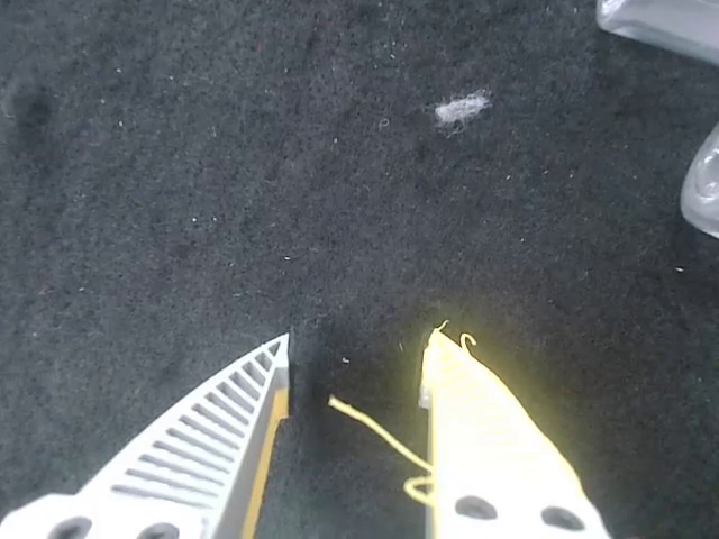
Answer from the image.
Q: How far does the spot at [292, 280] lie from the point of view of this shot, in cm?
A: about 16.1 cm
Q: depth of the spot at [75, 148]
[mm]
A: about 168 mm
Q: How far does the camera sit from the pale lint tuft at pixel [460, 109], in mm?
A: about 159 mm
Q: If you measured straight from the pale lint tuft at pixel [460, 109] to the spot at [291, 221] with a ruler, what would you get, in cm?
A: about 6.3 cm
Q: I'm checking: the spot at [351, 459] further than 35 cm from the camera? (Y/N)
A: N
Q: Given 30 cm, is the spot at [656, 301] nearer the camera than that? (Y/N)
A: Y
